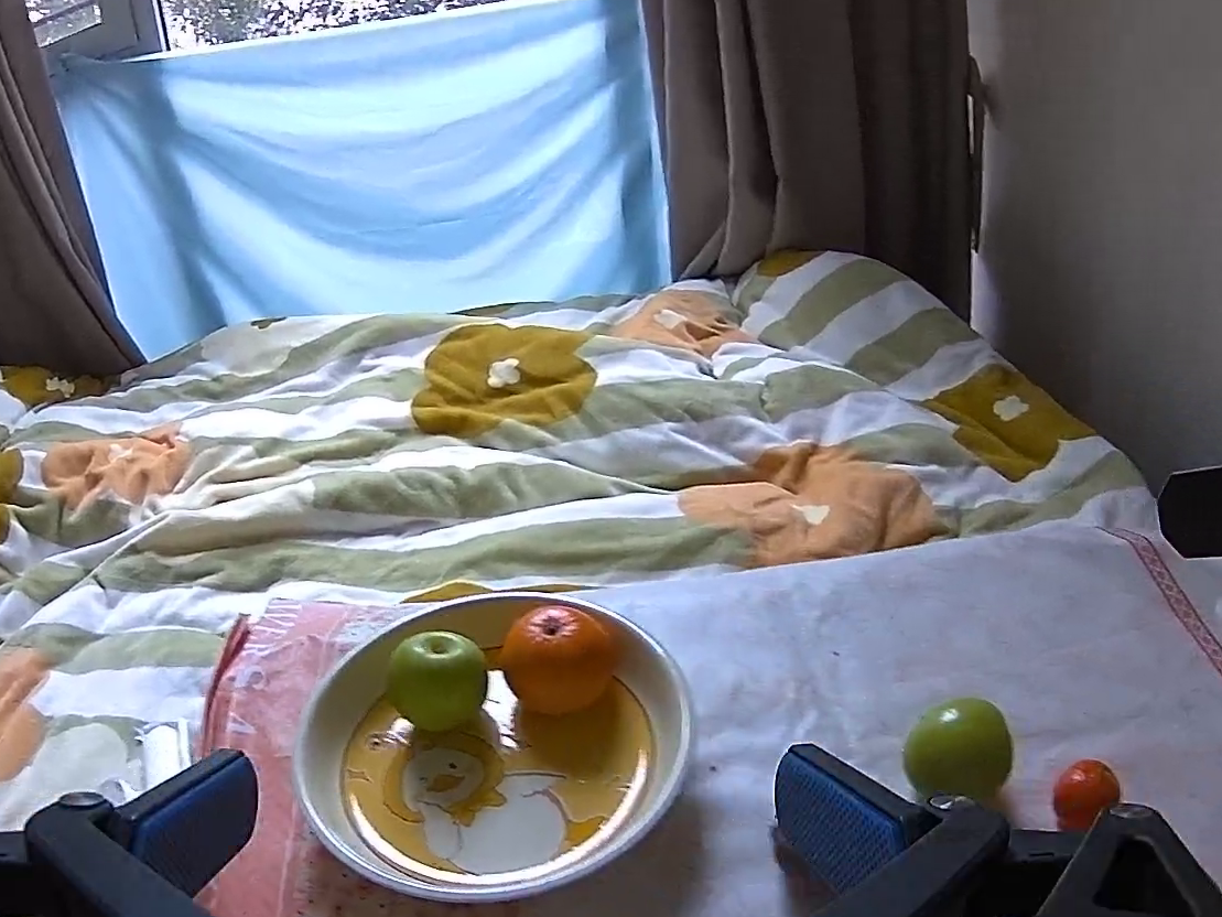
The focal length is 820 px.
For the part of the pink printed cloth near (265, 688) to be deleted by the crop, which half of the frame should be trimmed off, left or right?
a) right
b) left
b)
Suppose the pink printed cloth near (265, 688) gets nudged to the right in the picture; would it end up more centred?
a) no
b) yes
b)
